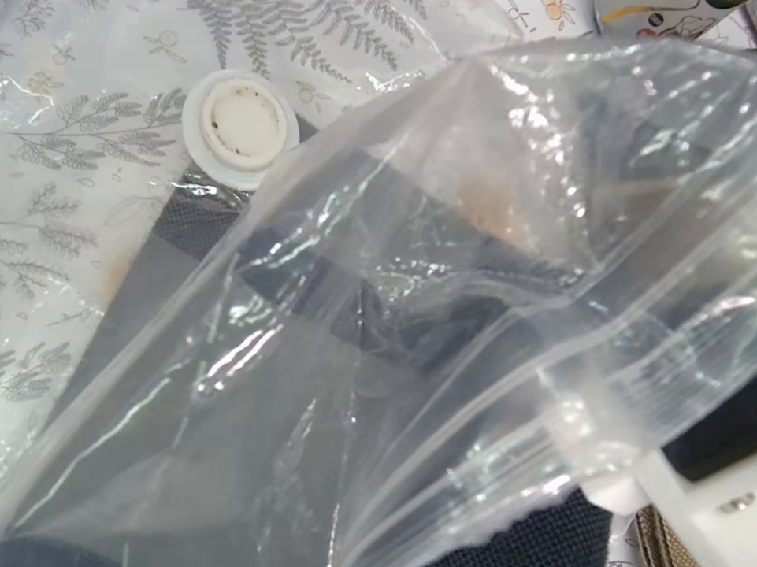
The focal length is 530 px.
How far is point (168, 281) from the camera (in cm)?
25.5
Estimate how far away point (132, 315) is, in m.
0.249
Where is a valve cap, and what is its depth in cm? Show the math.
Location: (239, 127)
Edge pixels: (198, 167), (273, 84)
Size in the image = sqrt((273 - 198)^2 + (167 - 84)^2) = 112 px
Real size ≈ 6.0 cm
Depth = focal length * real size / size in the image = 530 * 6.0 / 112 = 28.4 cm
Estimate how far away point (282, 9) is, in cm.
29.0
